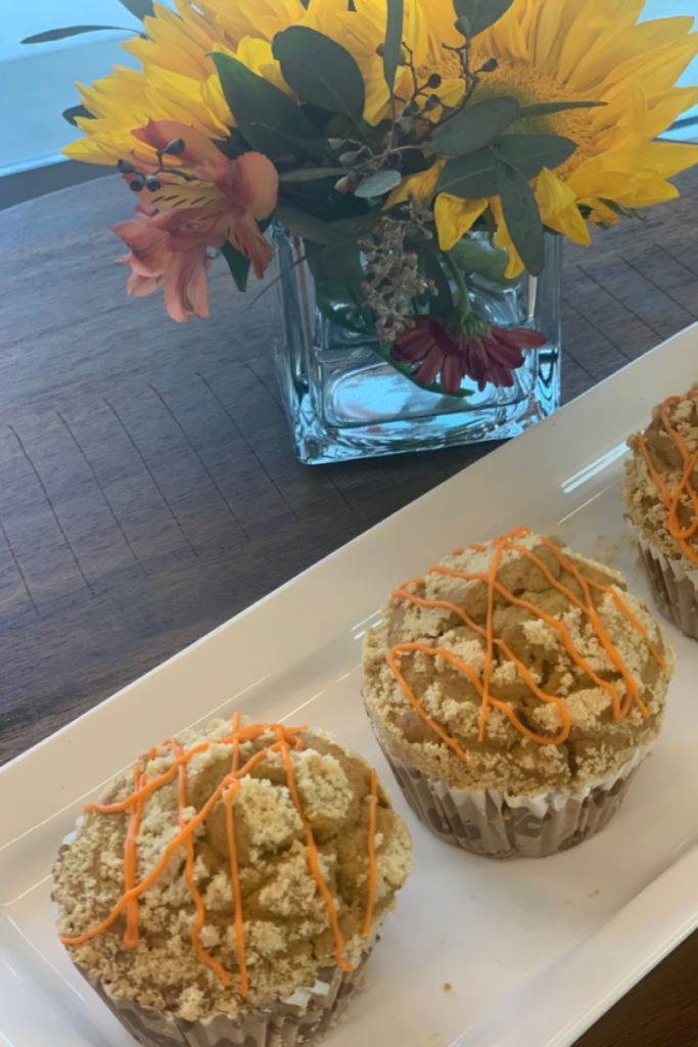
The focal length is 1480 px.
Which one is closer to the lens, the pleated paper cup located at 514,814 or the glass vase located at 388,400, in this image? Reply in plain English. In this photo, of the pleated paper cup located at 514,814 and the glass vase located at 388,400, the one closer to the camera is the pleated paper cup.
How far should the jaws open to grab the muffin located at 517,694? (Unit: millimetres) Reply in plain English. The real-world width of the muffin located at 517,694 is close to 83 mm.
The glass vase located at 388,400 width? (Unit: millimetres) Reply in plain English. To grasp the glass vase located at 388,400, the gripper must open about 96 mm.
Please report the distance between the lens and the muffin located at 517,694. (Unit: millimetres) Reply in plain English. From the viewpoint of this photo, the muffin located at 517,694 is 408 mm away.
